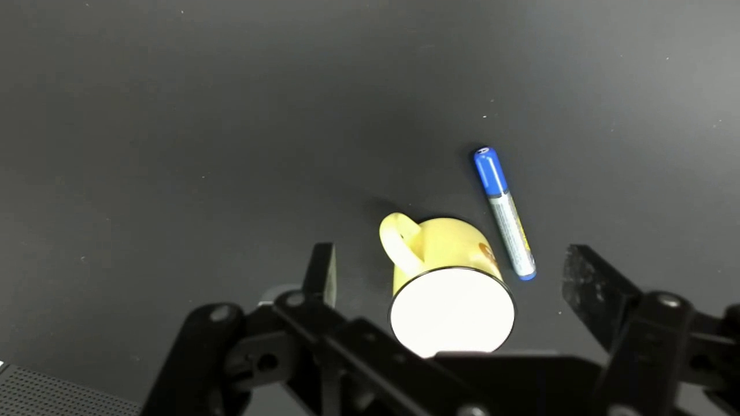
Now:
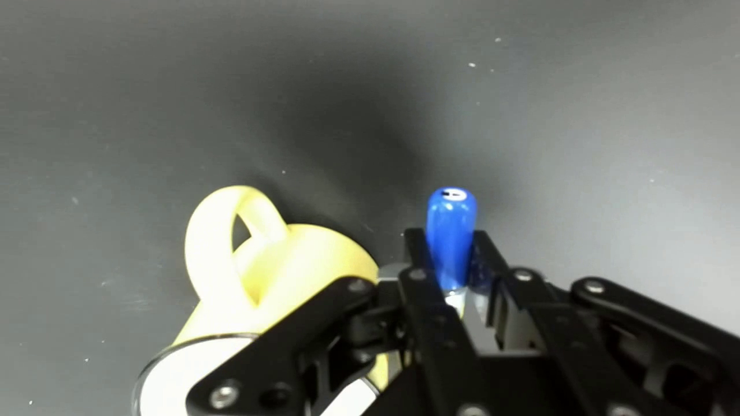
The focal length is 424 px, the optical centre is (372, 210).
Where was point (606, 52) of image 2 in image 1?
[551, 82]
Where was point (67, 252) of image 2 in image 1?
hidden
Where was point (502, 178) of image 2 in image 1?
[526, 162]
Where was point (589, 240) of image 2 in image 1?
[593, 175]
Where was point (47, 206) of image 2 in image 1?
[299, 266]
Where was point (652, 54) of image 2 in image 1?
[575, 73]
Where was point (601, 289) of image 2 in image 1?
on the gripper
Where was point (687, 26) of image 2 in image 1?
[586, 54]
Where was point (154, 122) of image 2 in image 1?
[340, 205]
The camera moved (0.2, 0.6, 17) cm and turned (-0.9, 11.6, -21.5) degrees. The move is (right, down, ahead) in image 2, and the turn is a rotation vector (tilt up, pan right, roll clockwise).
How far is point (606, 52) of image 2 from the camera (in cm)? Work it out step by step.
Same point in image 1: (551, 82)
Lens distortion: small
Corrected for the turn = (551, 82) rotated by (0.9, -11.6, 21.5) degrees = (491, 138)
Shift in x = 491 − 606 = -115 px
Pixels from centre = 491 − 372 = 119 px
Depth = (focal length × move right − pixels from centre × move ahead) / shift = (424 × 0.2 − 119 × 17) / (-115) = (84.8 − 2023) / (-115) = -1938.2 / (-115) = 16.9 cm
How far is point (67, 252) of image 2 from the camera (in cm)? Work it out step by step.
Same point in image 1: hidden, so can't triangulate
Estimated depth ≈ 22.9 cm
